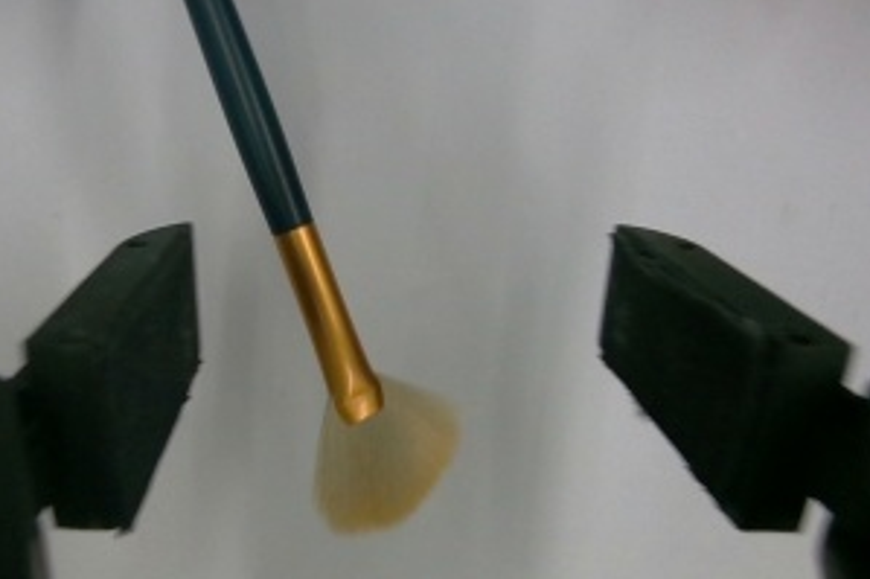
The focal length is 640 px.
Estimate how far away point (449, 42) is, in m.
0.17
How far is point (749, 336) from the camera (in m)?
0.07
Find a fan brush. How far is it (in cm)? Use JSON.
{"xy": [295, 222], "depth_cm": 10.1}
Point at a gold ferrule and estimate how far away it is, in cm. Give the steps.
Position in the image: (324, 324)
Opposite edges: (289, 230), (366, 418)
Size in pixels = sqrt((366 - 289)**2 + (418 - 230)**2) = 203 px
Actual size ~ 3.4 cm
Distance = focal length * actual size / size in pixels = 640 * 3.4 / 203 = 10.7 cm
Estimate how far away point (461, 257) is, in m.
0.17
